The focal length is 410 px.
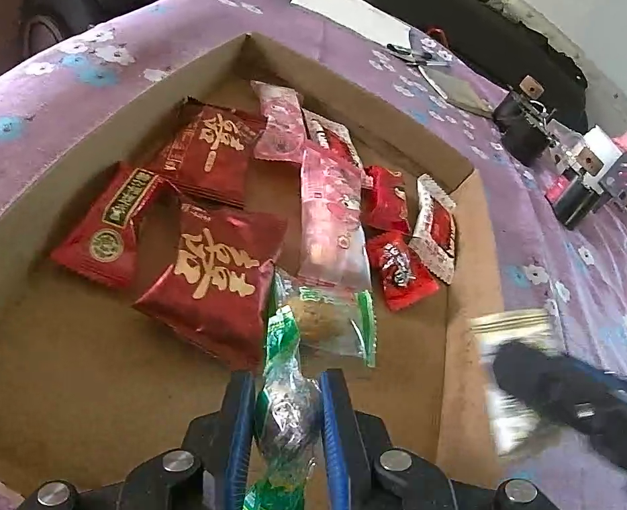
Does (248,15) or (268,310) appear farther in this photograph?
(248,15)

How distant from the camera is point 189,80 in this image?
0.720ft

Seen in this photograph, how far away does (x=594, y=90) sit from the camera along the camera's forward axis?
152.1cm

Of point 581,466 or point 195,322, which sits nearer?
point 195,322

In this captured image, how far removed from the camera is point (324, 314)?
0.170 metres

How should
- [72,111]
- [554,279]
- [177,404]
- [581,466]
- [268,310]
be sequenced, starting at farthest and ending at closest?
[554,279]
[581,466]
[72,111]
[268,310]
[177,404]

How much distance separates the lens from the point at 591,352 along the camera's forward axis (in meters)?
0.309

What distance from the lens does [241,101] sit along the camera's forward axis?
27.0 centimetres

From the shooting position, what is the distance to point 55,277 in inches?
5.48

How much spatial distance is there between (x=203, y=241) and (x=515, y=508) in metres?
0.140

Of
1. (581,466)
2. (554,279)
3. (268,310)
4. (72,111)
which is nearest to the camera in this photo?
(268,310)

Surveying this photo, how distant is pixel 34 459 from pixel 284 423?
0.279 ft

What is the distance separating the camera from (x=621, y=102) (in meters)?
1.511

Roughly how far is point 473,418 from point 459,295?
85 mm

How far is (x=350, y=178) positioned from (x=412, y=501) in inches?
7.76

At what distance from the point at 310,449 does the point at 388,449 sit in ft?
0.082

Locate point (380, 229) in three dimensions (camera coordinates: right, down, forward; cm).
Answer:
(3.9, -1.5, 23.9)

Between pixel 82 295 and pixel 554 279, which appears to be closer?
pixel 82 295

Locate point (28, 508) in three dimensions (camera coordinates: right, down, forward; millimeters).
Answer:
(-54, 49, 55)

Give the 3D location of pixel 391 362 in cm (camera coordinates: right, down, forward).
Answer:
(3.8, 5.1, 19.3)

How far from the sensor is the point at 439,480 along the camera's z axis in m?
0.071

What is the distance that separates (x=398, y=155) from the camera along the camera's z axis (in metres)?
0.309

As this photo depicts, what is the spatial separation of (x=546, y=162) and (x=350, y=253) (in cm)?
50.5
